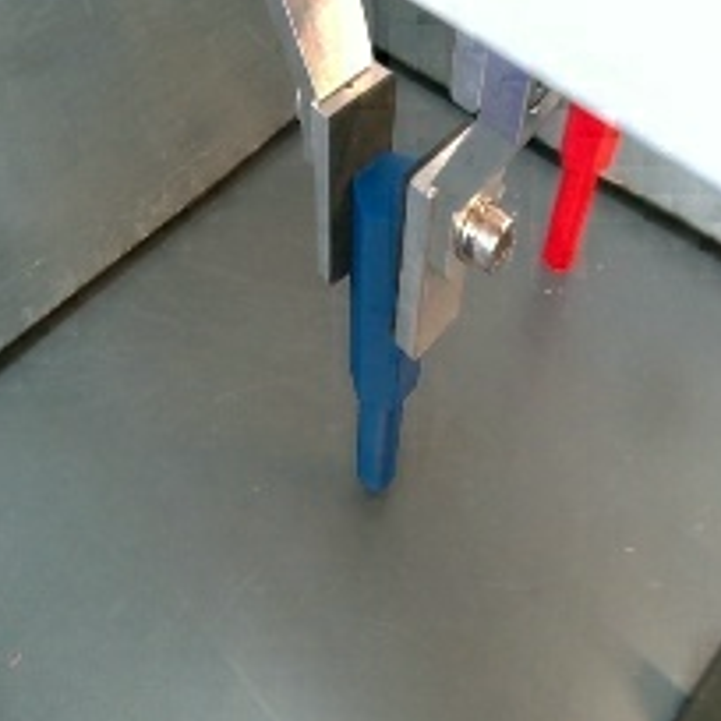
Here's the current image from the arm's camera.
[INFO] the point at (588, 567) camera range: 20 centimeters
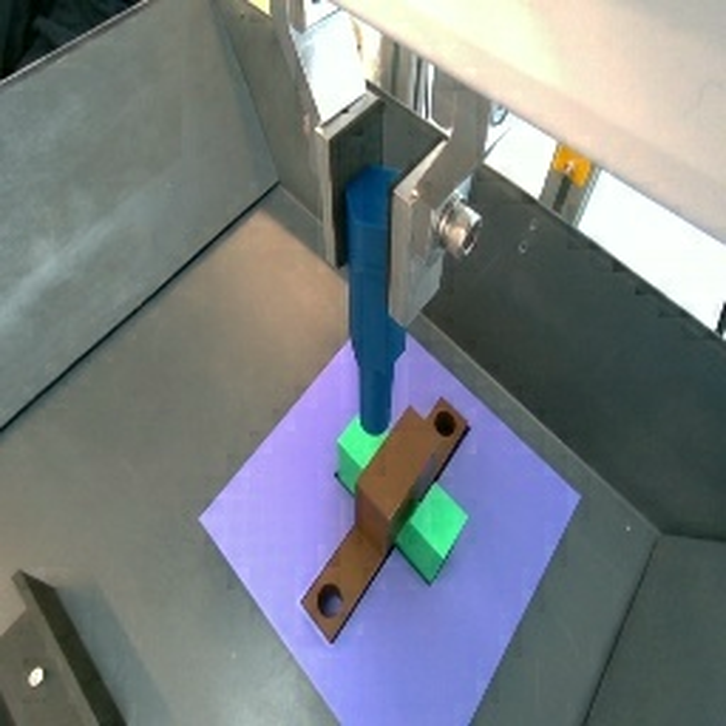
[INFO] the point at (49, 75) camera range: 46 centimeters
